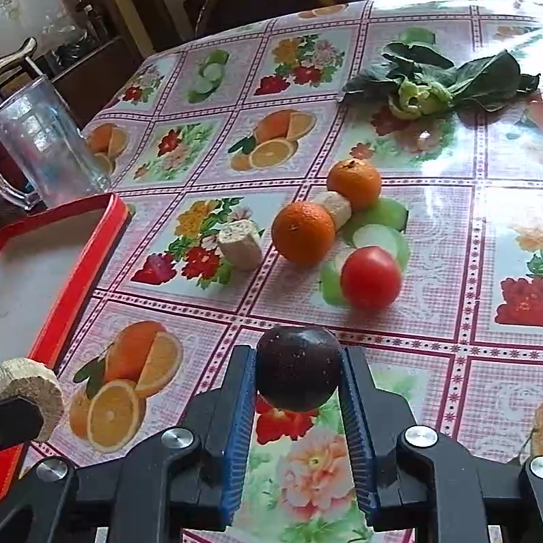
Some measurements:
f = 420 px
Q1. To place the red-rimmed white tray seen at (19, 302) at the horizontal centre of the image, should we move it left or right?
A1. Right

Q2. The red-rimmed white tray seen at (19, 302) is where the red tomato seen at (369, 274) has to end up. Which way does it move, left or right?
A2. Left

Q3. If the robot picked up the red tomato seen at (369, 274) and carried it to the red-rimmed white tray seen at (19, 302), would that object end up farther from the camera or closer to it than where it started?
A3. Farther

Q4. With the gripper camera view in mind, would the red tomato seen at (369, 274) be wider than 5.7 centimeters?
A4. Nope

